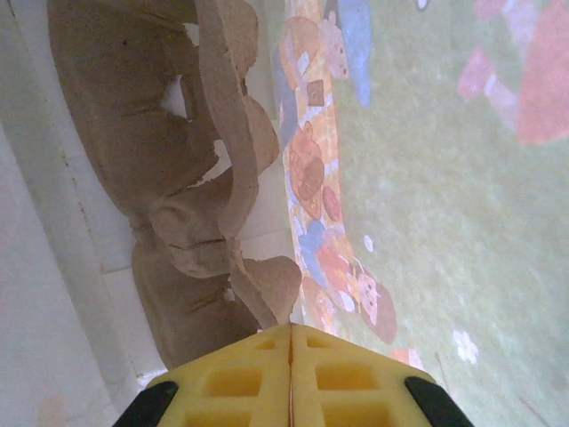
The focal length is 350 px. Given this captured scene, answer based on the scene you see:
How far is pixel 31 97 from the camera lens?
0.15m

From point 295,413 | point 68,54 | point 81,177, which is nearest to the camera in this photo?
point 295,413

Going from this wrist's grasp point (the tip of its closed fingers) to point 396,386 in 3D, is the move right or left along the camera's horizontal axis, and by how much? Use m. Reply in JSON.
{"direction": "right", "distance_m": 0.018}

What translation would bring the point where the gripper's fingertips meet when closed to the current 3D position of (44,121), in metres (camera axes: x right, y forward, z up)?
(-0.111, 0.064, 0.077)

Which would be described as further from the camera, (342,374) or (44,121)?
(44,121)

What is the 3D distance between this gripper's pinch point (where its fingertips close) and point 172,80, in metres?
0.13

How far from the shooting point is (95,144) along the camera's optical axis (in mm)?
154

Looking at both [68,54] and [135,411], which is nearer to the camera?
[135,411]

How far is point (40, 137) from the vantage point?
0.522 feet

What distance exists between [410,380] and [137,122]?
14.8 centimetres

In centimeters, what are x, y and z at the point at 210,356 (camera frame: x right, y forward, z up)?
(-1.6, 7.4, -3.0)

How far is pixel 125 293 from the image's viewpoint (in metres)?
0.19

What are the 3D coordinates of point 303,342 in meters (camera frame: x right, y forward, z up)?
(0.004, 0.080, -0.029)

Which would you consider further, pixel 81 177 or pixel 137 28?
pixel 81 177

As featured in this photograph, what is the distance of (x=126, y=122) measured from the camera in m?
0.15

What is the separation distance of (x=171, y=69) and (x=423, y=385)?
156 millimetres

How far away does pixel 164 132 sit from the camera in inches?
6.37

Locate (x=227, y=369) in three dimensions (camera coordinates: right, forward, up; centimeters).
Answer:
(-1.2, 7.1, -3.2)

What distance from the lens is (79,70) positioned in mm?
144

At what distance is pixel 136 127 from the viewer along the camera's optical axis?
0.16m

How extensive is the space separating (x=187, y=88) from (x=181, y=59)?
13 mm

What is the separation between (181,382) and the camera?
64 mm

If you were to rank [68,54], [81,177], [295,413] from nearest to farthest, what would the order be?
[295,413] < [68,54] < [81,177]

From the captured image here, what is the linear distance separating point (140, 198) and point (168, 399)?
0.391 ft

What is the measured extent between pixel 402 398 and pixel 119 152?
14.8cm

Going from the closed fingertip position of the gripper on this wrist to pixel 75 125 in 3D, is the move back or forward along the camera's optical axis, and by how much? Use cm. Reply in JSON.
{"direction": "forward", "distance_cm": 6.7}
